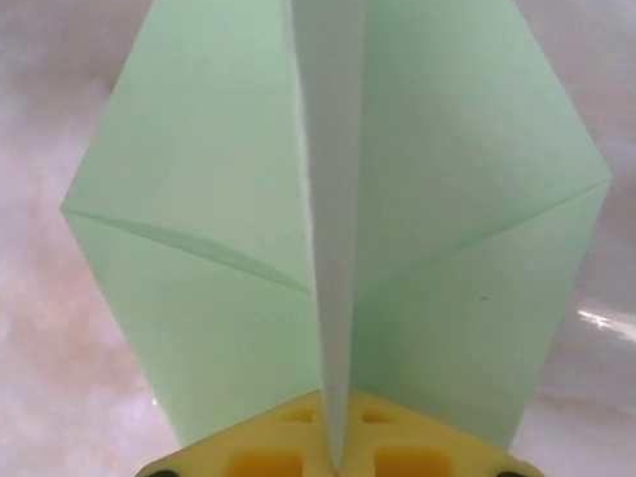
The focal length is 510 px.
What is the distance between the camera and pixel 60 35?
0.167 meters

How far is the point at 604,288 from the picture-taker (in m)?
0.125

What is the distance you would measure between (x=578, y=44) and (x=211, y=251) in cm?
11.2

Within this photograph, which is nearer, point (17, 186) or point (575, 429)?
point (575, 429)

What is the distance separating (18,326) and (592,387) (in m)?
0.175

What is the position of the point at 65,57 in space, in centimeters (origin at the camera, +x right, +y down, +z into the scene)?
(-8.2, -5.9, 16.6)

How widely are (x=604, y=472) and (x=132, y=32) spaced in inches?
7.19

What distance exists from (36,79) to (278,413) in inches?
5.81

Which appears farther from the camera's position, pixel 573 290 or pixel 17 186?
pixel 17 186

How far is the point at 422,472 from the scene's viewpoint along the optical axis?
71 mm

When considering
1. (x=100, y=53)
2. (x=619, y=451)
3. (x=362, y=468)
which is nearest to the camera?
(x=362, y=468)

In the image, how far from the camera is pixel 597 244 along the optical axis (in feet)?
0.410

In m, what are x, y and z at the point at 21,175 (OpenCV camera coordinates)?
(-0.099, -0.021, 0.171)

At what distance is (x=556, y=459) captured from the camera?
129 millimetres

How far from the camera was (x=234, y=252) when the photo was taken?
0.224 ft

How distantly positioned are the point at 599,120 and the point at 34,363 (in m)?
0.185

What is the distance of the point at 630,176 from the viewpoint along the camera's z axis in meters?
0.123

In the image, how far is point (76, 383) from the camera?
16.6cm

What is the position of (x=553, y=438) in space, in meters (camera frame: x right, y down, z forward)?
(0.061, 0.051, 0.129)

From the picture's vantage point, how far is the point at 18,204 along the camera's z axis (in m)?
0.172

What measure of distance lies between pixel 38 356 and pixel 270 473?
0.130 metres

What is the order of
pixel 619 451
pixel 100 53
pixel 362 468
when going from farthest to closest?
pixel 100 53, pixel 619 451, pixel 362 468

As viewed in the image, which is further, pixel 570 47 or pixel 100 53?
pixel 100 53
